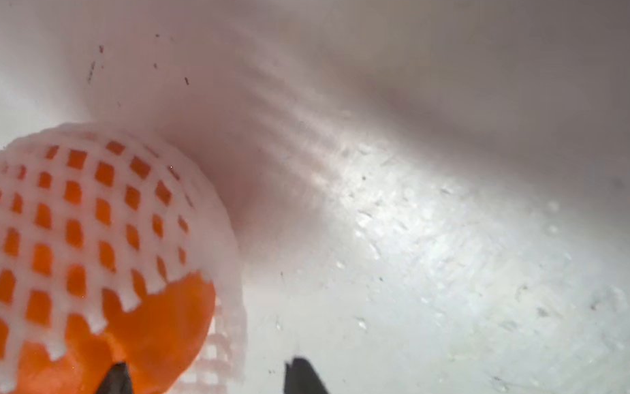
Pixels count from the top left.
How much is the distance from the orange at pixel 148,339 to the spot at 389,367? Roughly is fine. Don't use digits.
eight centimetres
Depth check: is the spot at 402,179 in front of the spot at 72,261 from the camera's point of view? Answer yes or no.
no
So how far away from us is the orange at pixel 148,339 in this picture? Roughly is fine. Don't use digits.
twelve centimetres
